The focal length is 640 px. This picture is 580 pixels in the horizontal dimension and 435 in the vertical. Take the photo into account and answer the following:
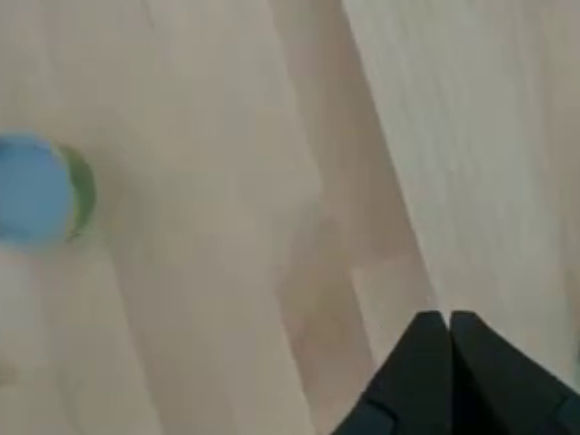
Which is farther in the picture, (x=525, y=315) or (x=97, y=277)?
(x=97, y=277)

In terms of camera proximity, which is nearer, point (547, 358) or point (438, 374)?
point (438, 374)

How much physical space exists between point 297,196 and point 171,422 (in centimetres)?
16.2

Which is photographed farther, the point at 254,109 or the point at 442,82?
the point at 254,109

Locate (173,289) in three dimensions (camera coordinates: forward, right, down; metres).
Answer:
(0.412, -0.071, 0.045)

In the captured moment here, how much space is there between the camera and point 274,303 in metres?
0.403

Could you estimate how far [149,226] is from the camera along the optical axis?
41.5 cm

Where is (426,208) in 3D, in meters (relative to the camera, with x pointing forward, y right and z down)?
(0.247, 0.054, -0.004)

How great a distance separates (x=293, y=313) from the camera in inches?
15.79

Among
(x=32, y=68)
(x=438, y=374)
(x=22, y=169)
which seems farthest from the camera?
(x=32, y=68)

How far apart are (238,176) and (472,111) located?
0.193 metres

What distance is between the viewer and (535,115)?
24.1cm

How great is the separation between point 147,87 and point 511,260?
26.6 centimetres

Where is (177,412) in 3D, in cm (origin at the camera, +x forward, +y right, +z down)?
(41.0, -6.9, 12.2)

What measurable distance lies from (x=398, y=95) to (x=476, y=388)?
0.188 m

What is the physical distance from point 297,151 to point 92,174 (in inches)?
5.12

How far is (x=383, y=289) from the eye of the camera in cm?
39.3

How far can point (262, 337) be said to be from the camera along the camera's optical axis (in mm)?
403

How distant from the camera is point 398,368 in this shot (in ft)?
0.263

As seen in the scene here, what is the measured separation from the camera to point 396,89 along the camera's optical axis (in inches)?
9.84

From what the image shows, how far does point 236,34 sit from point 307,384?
22.3 centimetres

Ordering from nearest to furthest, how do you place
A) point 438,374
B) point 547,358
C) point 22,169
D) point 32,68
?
1. point 438,374
2. point 547,358
3. point 22,169
4. point 32,68

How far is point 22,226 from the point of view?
0.400 m
